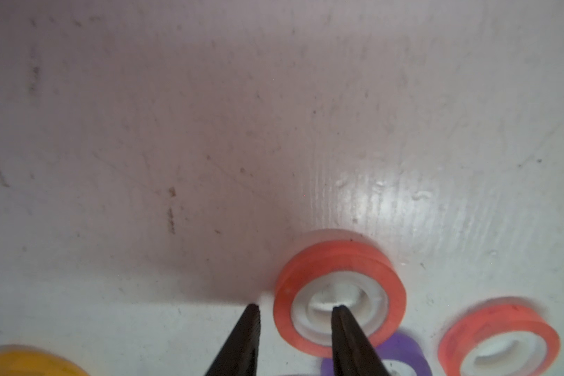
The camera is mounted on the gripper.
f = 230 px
What lateral correction lines the TCP up with the orange tape roll at (499,347)? (in cm) Roughly is fine. Say it as you would aloud.
Answer: Ten centimetres to the right
What's the range from the camera to the purple roll at (399,351)? (in cm) Roughly is fine. Say it as you would aloud.
Answer: Eleven centimetres
Relative to my gripper, is the purple roll at (399,351) on the left or the right?
Answer: Right
How far back from the lens is the orange tape roll at (499,347)? (in cm) Roughly is fine. Say it as you would aloud.
Answer: Twelve centimetres
